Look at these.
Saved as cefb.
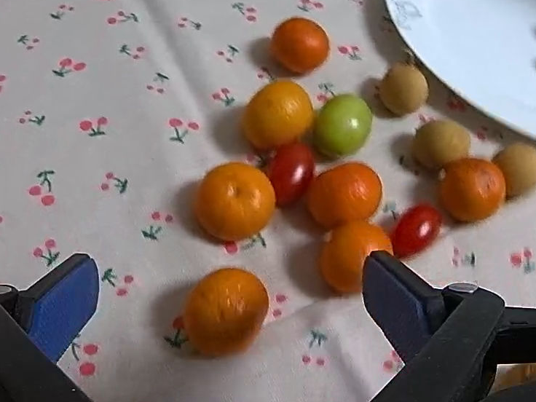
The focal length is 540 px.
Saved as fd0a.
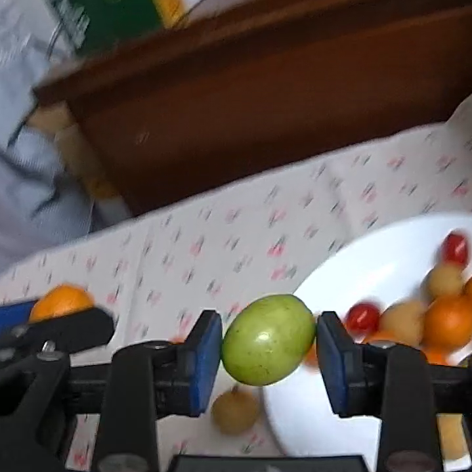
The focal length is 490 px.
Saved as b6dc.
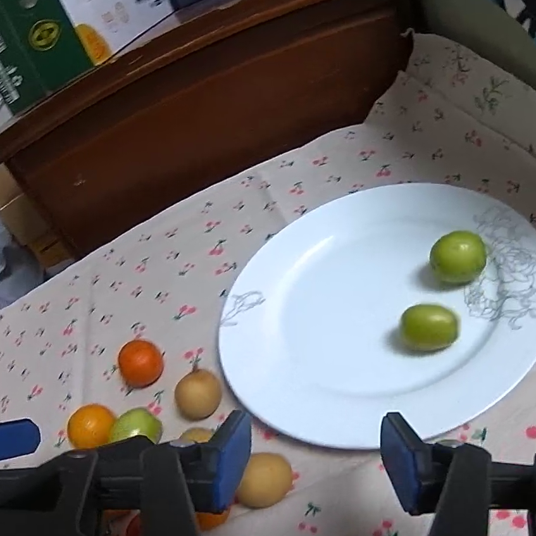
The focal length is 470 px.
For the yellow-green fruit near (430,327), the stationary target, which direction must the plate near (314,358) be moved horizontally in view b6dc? Right.
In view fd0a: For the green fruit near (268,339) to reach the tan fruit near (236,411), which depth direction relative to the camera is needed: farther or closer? Farther.
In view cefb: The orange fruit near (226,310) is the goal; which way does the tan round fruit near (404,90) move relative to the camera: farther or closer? Closer.
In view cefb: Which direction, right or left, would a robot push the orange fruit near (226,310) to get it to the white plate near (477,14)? Right.
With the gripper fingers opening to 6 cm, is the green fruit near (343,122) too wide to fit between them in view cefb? No.
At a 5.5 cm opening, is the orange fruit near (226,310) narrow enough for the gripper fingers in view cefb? Yes.
